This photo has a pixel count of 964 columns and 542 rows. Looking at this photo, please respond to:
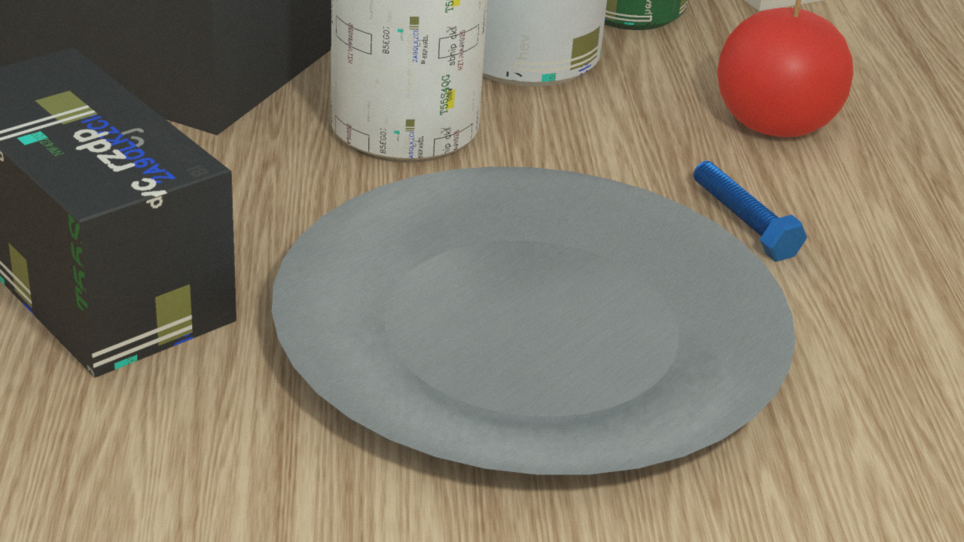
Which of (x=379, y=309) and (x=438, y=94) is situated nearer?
(x=379, y=309)

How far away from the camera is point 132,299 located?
60.6 cm

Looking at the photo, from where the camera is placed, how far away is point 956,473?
1.963ft

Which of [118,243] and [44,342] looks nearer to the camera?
[118,243]

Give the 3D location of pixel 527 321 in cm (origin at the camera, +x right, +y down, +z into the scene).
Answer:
(1.9, 2.1, 65.5)

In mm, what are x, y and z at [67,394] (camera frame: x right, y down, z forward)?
(-159, 47, 604)

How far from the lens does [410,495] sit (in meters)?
0.569

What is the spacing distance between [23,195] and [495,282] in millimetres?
198

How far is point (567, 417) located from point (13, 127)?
24.6 cm

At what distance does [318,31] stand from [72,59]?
0.621 feet

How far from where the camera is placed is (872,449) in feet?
1.992

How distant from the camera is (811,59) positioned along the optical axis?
2.514 ft

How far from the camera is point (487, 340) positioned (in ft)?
2.107

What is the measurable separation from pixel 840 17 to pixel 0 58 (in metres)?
0.477

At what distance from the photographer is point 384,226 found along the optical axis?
27.34 inches

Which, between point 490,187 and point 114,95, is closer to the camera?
point 114,95

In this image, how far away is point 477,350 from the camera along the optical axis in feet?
2.088
